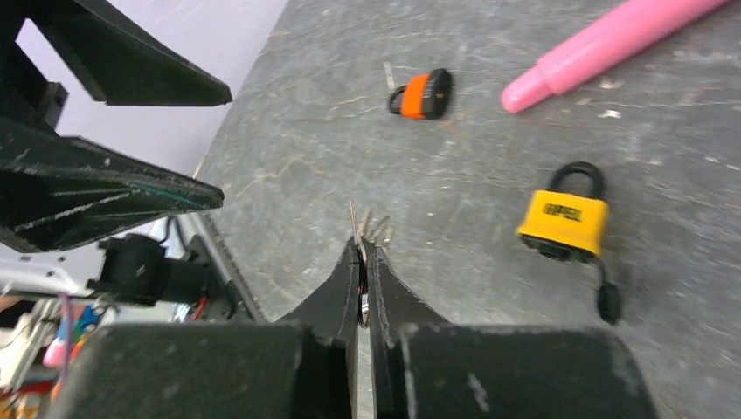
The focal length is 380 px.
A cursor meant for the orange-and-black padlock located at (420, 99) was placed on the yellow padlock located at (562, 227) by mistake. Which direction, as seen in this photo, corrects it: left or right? left
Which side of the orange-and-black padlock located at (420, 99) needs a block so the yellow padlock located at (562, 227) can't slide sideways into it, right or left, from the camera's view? right
